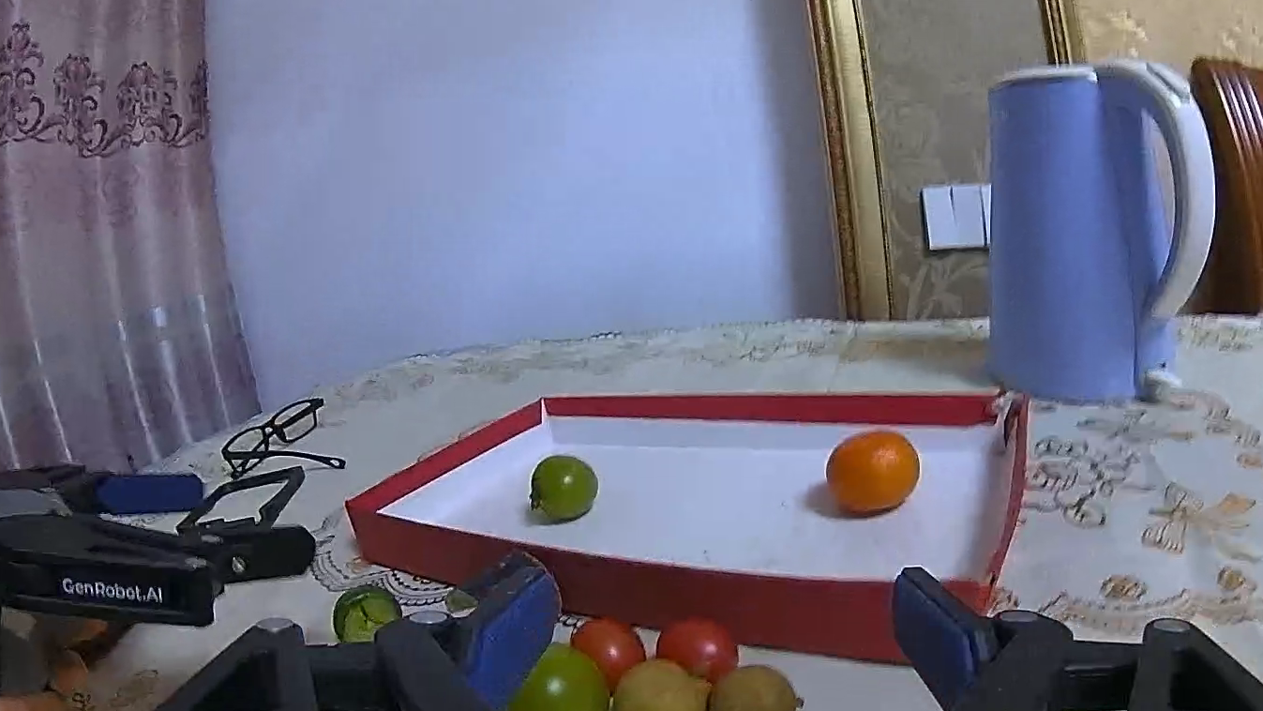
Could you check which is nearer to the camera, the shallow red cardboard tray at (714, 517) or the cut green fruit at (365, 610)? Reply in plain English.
For the shallow red cardboard tray at (714, 517) versus the cut green fruit at (365, 610), closer to the camera is the cut green fruit.

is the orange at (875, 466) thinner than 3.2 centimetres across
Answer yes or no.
no

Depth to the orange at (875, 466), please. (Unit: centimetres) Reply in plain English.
From the lens, the orange at (875, 466) is about 31.5 centimetres away.

